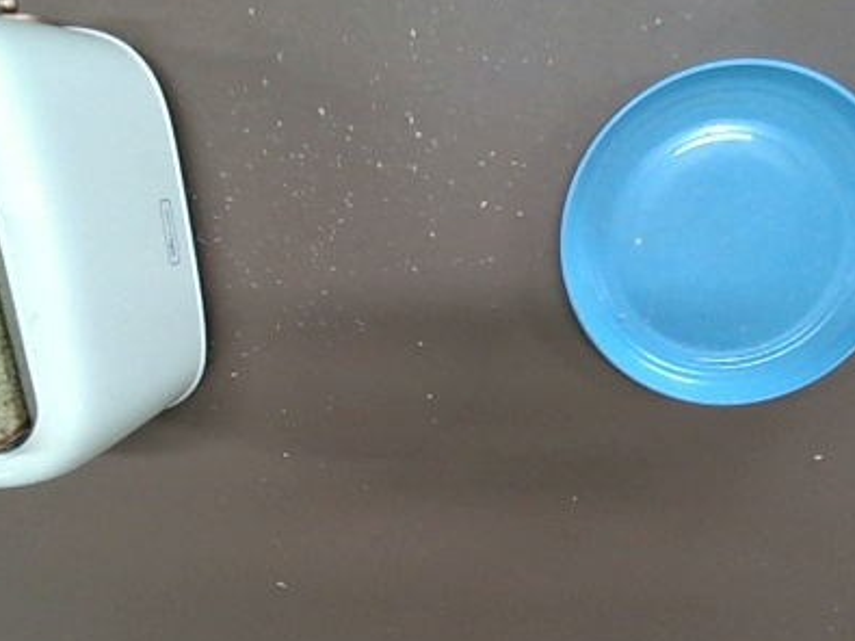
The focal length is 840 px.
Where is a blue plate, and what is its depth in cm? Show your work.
Pixel: (737, 230)
Opposite edges: (735, 61), (735, 403)
Apparent size = 403 − 61 = 342 px
Actual size ≈ 19.7 cm
Distance = focal length × actual size ÷ apparent size = 840 × 19.7 ÷ 342 = 48.4 cm
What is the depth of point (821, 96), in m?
0.463
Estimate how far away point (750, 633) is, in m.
0.590
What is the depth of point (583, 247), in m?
0.503
